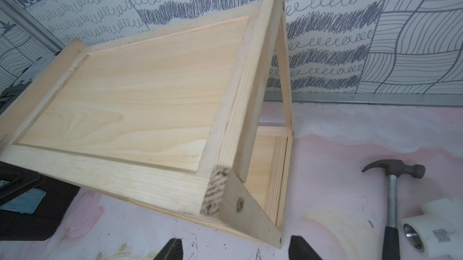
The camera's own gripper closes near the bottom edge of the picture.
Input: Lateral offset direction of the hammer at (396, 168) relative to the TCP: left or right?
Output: Right
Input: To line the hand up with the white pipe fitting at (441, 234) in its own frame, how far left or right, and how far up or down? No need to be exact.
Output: Right 21cm, then down 7cm
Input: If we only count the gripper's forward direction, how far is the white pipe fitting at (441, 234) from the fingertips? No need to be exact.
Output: 6cm
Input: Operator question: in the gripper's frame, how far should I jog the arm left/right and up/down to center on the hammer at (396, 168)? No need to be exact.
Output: Right 22cm, then down 4cm
